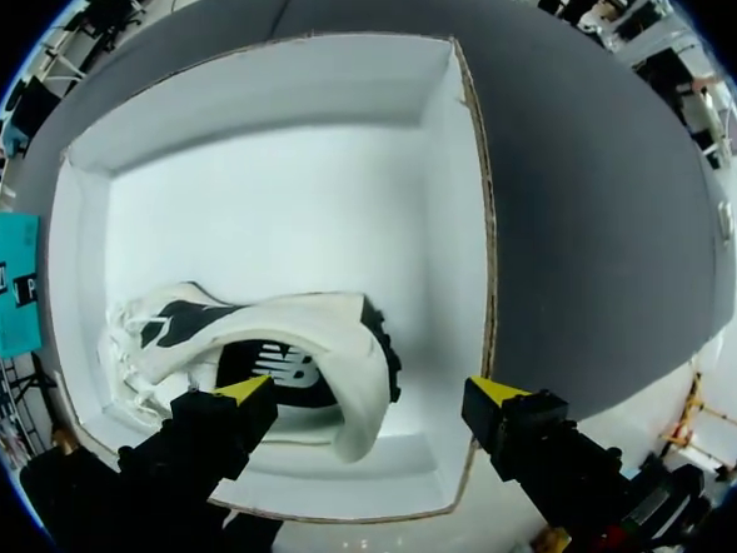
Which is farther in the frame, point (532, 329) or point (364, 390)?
point (532, 329)

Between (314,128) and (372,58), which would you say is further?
(314,128)

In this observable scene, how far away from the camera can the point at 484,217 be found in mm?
110

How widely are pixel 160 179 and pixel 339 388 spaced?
27.4 cm

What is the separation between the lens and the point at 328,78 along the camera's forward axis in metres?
0.143

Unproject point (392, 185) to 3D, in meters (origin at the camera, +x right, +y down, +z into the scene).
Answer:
(0.019, -0.074, 0.206)

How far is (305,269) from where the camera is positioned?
205 millimetres

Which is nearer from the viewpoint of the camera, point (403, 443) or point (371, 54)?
point (371, 54)

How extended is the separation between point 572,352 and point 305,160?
0.325 meters

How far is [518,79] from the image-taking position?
0.208 metres

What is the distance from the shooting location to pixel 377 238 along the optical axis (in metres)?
0.206

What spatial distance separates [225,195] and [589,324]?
1.288ft

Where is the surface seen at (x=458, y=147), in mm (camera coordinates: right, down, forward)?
(51, -74, 132)

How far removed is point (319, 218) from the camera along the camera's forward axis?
205 mm

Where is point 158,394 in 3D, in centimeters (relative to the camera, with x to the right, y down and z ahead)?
(-13.9, 7.7, 12.0)

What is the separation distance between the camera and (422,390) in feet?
0.679

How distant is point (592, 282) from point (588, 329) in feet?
0.174

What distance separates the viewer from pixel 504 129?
0.681 ft

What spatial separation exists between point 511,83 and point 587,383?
36.3cm

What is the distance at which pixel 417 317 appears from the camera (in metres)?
0.206

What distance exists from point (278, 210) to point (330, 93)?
10.4 centimetres
